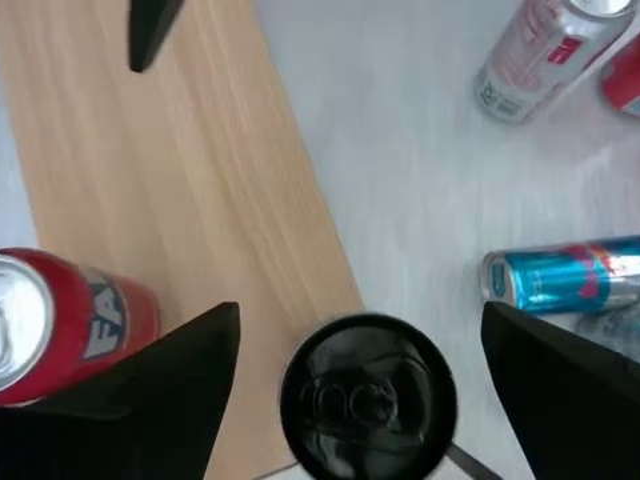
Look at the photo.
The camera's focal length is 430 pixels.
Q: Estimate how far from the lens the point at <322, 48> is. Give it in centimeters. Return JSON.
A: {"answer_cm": 38.0}
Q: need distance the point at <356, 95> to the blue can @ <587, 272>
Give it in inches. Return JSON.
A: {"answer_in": 8.9}
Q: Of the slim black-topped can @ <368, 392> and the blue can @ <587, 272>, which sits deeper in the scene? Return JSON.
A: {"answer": "blue can"}
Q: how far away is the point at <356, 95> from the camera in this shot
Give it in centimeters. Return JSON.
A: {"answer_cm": 37.2}
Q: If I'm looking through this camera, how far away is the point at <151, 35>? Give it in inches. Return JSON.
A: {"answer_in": 4.9}
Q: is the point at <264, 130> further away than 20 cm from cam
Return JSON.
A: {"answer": true}
